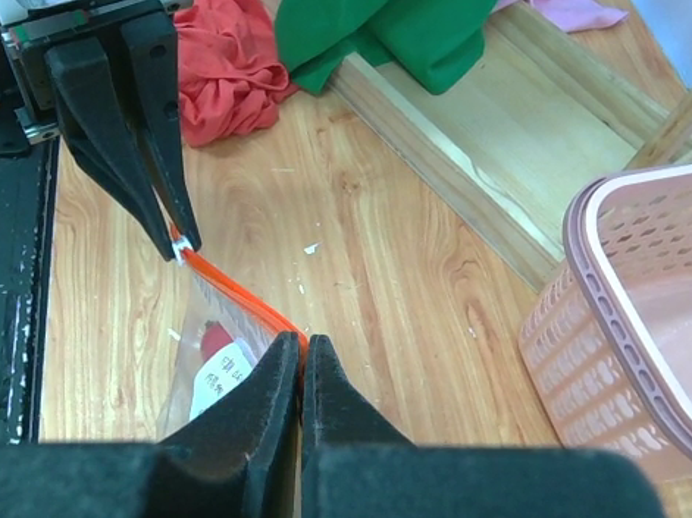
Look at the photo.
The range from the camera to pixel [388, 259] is 52.7 cm.
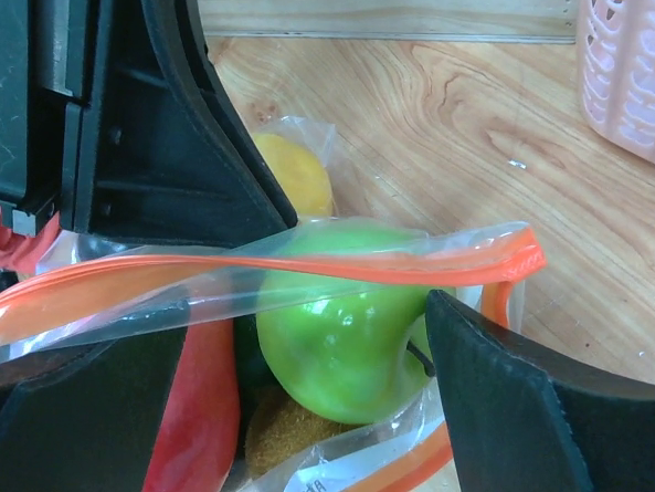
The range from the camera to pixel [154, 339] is 12.1 cm.
